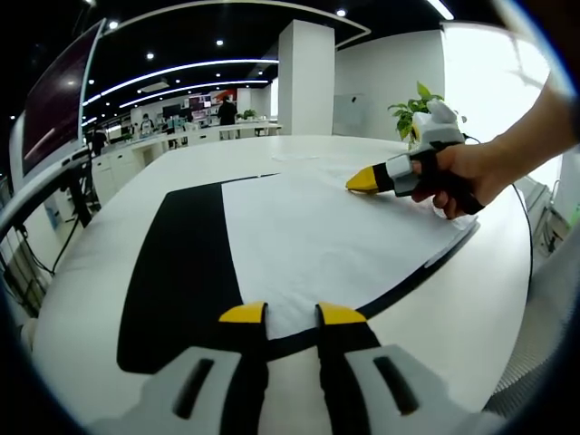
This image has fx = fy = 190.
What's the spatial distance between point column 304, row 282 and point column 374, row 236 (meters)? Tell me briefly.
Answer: Somewhere around 0.09 m.
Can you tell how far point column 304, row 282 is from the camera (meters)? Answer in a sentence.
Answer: Its depth is about 0.14 m.
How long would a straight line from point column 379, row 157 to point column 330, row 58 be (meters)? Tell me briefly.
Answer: Somewhere around 2.79 m.
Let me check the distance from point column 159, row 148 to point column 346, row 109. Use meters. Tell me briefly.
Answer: 3.45 m or so.
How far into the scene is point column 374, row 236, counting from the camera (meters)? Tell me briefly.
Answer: Estimated at 0.18 m.
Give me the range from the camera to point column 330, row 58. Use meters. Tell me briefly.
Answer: Around 2.17 m.
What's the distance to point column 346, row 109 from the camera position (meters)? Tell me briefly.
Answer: 3.01 m, roughly.
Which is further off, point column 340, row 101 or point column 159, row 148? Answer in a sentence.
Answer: Point column 340, row 101 is further away.
